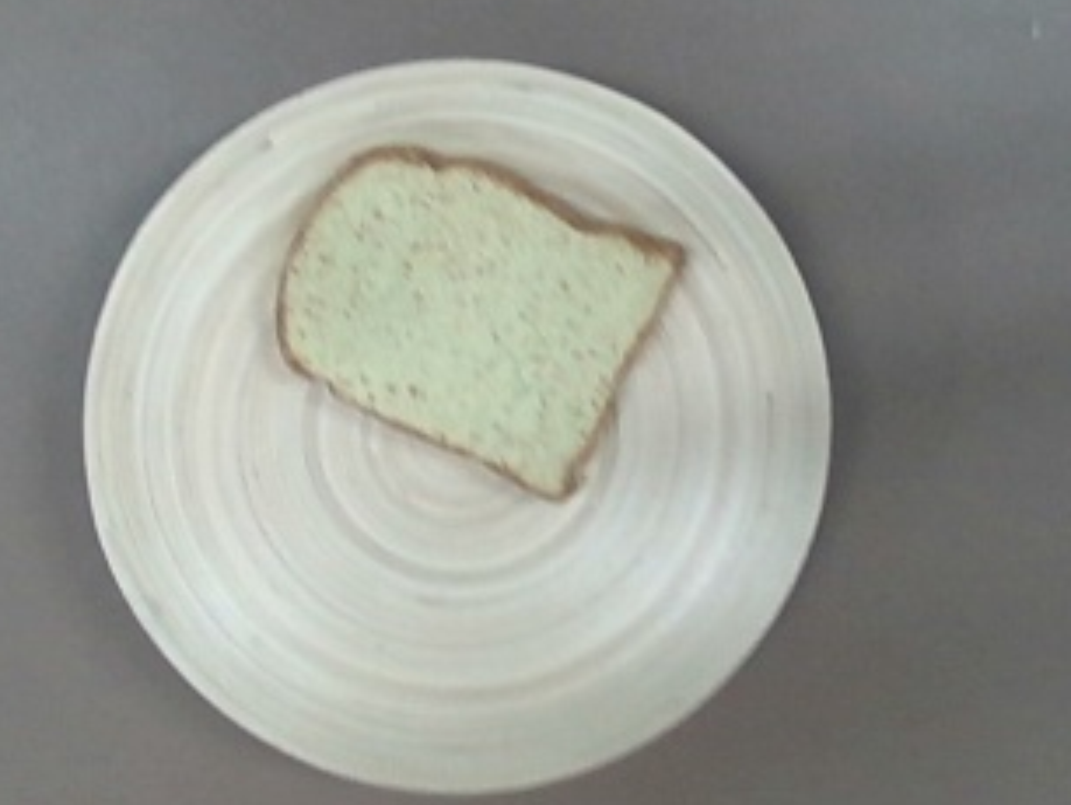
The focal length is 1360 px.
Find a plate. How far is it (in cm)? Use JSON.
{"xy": [414, 624], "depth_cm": 58.6}
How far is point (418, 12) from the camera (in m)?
0.556
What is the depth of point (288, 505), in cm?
57.5
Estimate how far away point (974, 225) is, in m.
0.585
